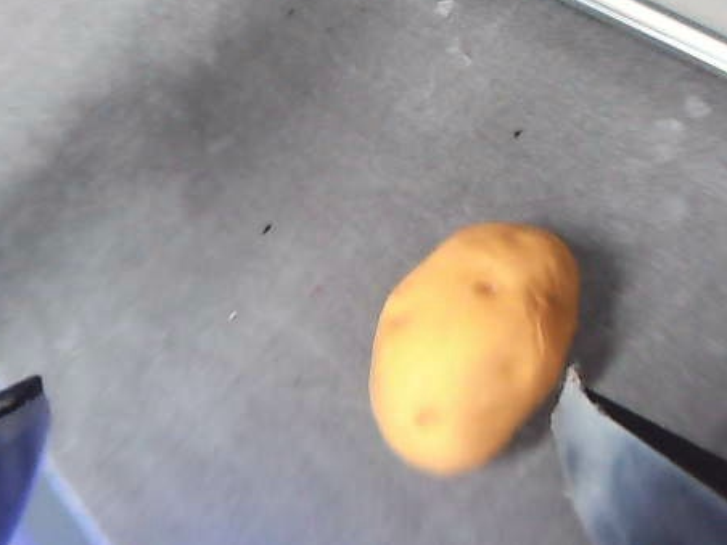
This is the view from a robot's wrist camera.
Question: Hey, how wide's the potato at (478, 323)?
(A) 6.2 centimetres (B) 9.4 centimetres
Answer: A

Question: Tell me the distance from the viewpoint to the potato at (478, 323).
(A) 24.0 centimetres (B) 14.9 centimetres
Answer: A

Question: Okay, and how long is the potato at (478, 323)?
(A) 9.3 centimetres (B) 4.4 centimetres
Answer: A

